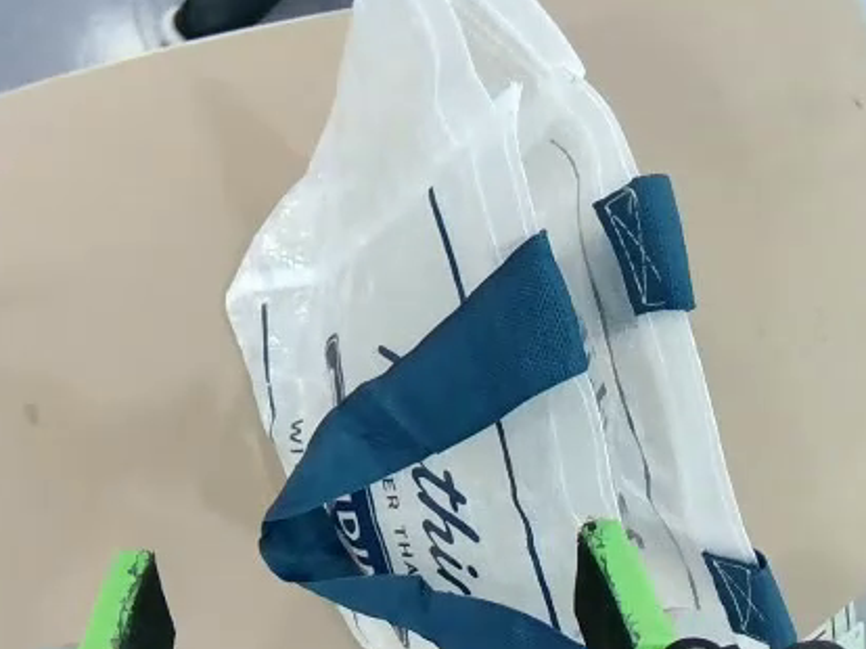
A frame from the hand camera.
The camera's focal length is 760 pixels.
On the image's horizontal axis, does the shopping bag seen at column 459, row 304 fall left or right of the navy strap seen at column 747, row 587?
left

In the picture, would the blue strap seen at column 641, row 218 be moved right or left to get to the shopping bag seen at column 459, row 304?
left

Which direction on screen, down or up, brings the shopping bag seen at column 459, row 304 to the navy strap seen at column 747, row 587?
down

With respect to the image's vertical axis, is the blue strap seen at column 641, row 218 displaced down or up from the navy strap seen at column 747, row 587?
up

